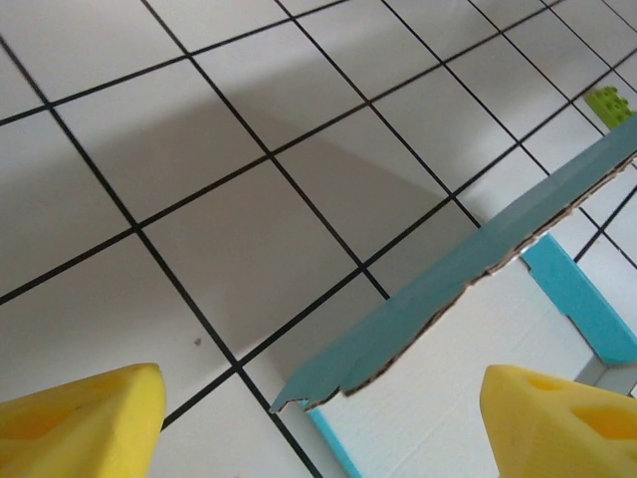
What's the range from the camera to the paper box at <408, 367>?
(A) 24 cm
(B) 38 cm
(C) 10 cm
(D) 15 cm
A
What's the range from the camera to the green scrap at <611, 109>?
(A) 60 cm
(B) 38 cm
(C) 94 cm
(D) 25 cm
B
what's the side-to-side gap from the fingers to the green scrap at <611, 109>
(A) 29 cm left
(B) 29 cm right
B
In order to align with the paper box at <408, 367>, should the arm translate left or right?
(A) left
(B) right
B
Does pointing the jaws straight at the green scrap at <611, 109> require an upward or a downward shift in the gripper camera image?
(A) up
(B) down
A
